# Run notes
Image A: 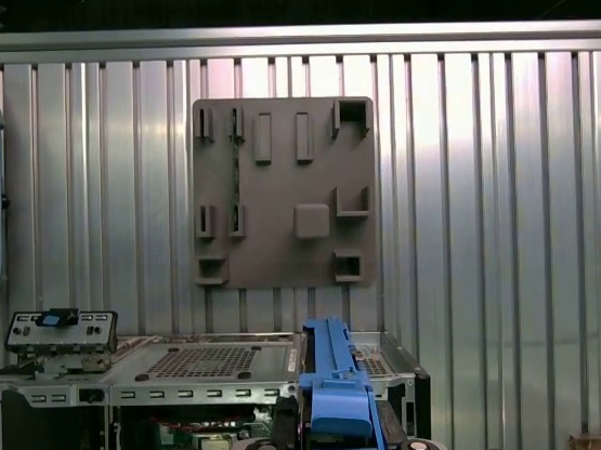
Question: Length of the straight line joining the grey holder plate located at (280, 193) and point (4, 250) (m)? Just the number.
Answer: 0.309

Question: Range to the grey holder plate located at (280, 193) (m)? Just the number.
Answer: 0.487

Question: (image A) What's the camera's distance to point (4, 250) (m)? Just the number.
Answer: 0.467

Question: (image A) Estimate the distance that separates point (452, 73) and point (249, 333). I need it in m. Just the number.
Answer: 0.383

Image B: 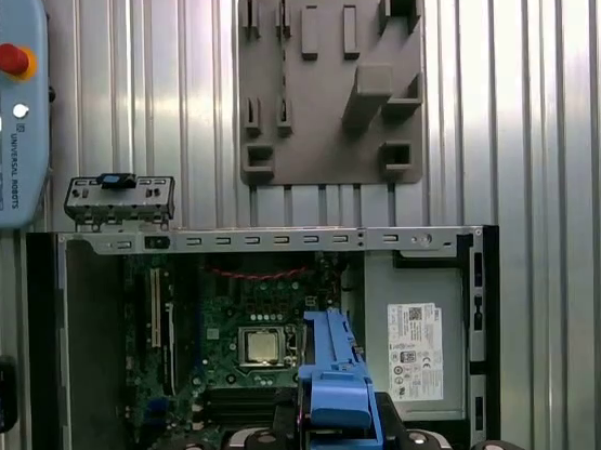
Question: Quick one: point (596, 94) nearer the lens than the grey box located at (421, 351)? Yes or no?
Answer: no

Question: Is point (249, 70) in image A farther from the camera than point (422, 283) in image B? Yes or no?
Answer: yes

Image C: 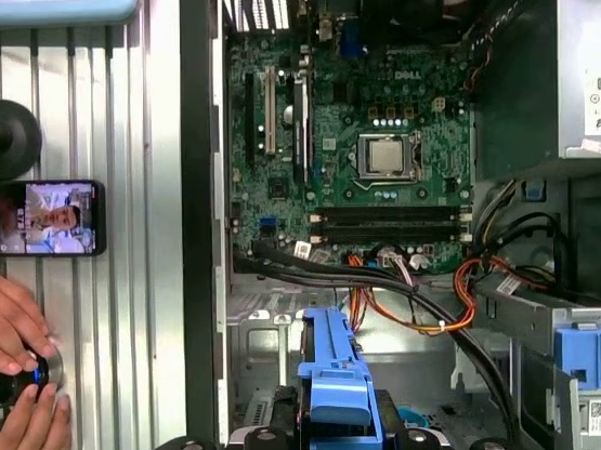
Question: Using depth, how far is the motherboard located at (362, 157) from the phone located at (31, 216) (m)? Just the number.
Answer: 0.345

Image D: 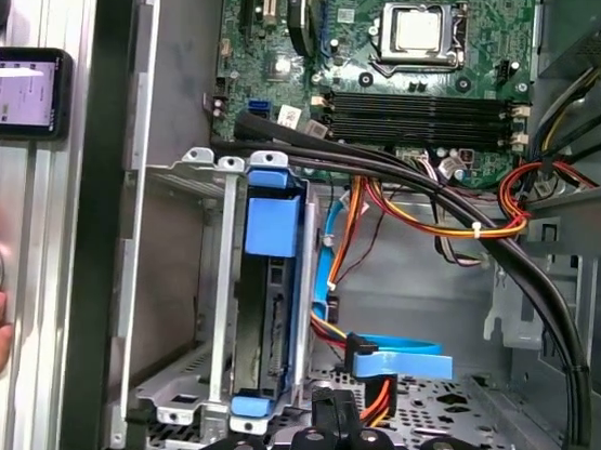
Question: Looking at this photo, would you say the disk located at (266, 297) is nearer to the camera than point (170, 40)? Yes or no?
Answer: yes

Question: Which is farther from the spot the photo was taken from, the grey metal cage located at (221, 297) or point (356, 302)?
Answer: point (356, 302)

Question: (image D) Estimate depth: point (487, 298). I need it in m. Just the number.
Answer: 0.335

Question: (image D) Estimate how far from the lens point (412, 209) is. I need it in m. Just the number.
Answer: 0.344

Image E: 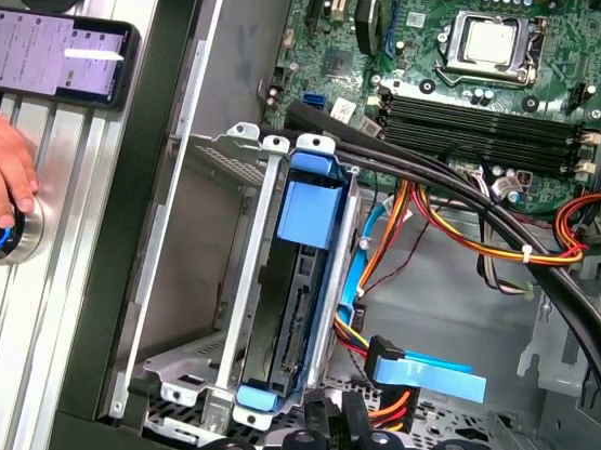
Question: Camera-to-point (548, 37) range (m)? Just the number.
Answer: 0.312

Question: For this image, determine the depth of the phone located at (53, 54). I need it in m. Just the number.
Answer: 0.396

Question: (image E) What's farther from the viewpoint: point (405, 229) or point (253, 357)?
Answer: point (405, 229)

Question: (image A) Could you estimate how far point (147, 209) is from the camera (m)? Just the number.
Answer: 0.500

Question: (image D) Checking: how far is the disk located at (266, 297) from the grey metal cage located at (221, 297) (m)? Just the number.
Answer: 0.022

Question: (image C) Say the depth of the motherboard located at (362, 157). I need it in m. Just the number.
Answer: 0.429

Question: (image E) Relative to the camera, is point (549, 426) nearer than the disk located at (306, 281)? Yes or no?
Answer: no

